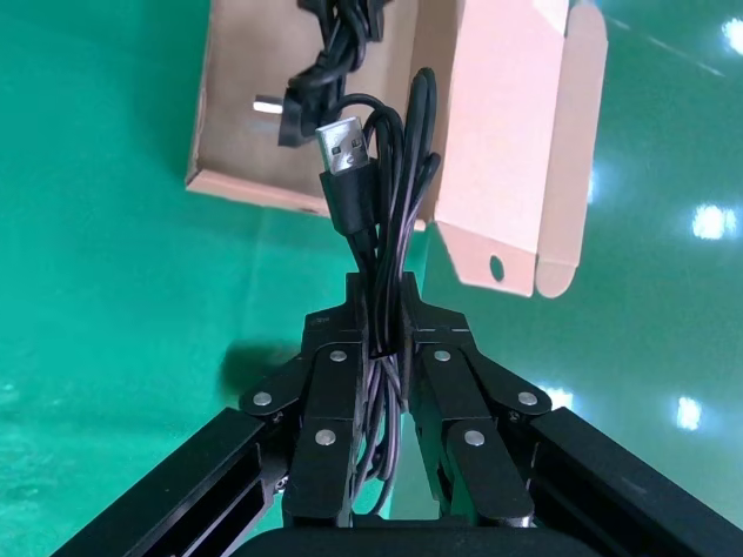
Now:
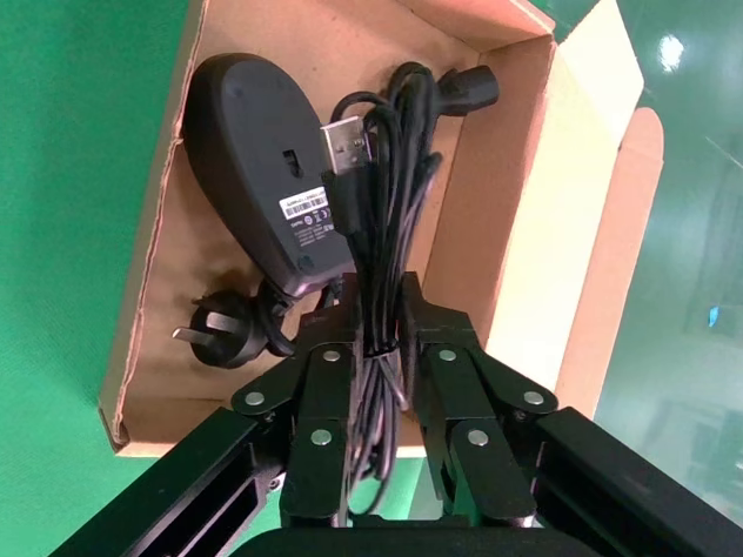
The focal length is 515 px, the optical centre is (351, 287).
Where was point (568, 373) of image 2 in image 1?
[549, 220]
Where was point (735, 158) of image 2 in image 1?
[699, 47]
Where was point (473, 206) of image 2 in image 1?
[427, 65]
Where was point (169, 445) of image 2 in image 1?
[222, 183]
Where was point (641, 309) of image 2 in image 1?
[618, 174]
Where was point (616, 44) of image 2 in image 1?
out of view
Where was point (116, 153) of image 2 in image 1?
[183, 30]
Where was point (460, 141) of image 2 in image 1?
[416, 26]
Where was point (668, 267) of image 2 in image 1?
[641, 139]
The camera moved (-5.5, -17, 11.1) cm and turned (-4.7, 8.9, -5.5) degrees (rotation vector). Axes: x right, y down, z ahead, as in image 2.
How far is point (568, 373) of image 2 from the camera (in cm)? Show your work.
Same point in image 1: (549, 220)
Lens distortion: small
With the camera's turn undone = (549, 220) rotated by (4.7, -8.9, 5.5) degrees = (471, 196)
Disparity in y = 196 − 373 = -177 px
Pixels from centre = 196 − 287 = -91 px
Depth = (focal length × move down − pixels from centre × move ahead) / disparity = (515 × (-17) − (-91) × 11.1) / (-177) = (-8755 − (-1010.1)) / (-177) = -7744.9 / (-177) = 43.8 cm
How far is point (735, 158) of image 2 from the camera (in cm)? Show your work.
Same point in image 1: (699, 47)
Lens distortion: small
With the camera's turn undone = (699, 47) rotated by (4.7, -8.9, 5.5) degrees = (625, 48)
Disparity in x = 625 − 735 = -110 px
Pixels from centre = 625 − 351 = 274 px
Depth = (focal length × move right − pixels from centre × move ahead) / disparity = (515 × (-5.5) − 274 × 11.1) / (-110) = (-2832.5 − 3041.4) / (-110) = -5873.9 / (-110) = 53.4 cm
